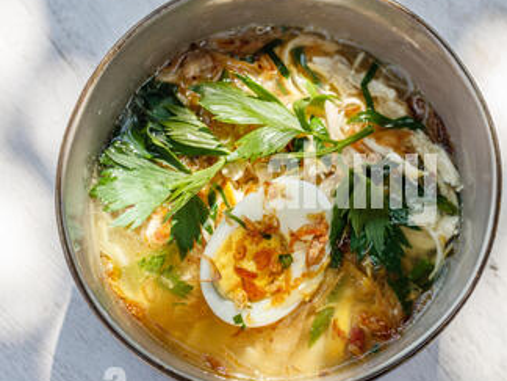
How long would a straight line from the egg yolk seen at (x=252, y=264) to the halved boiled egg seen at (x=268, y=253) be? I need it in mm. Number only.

7

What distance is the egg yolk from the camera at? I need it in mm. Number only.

374

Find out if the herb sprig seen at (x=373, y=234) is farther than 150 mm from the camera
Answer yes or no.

Yes

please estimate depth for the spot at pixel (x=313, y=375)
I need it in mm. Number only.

374

